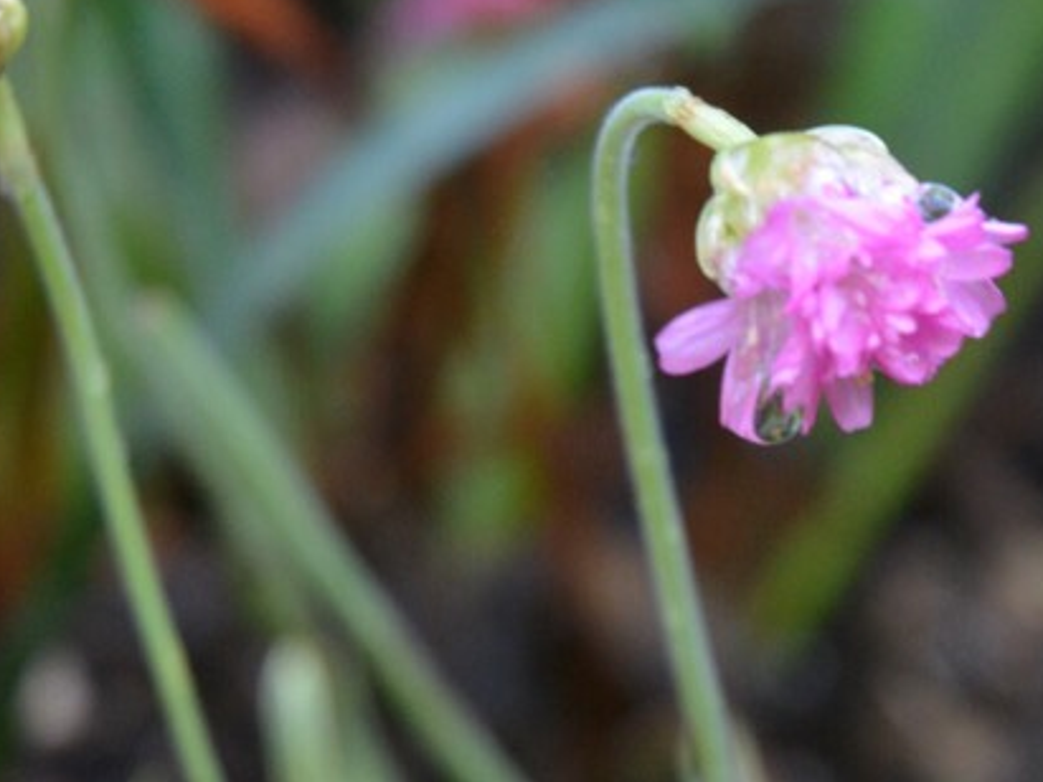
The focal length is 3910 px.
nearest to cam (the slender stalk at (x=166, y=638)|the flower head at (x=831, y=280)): flower head
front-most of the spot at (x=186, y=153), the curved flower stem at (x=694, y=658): curved flower stem at (x=694, y=658)
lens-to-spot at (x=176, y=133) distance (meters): 0.369
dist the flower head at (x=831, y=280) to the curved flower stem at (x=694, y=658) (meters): 0.038
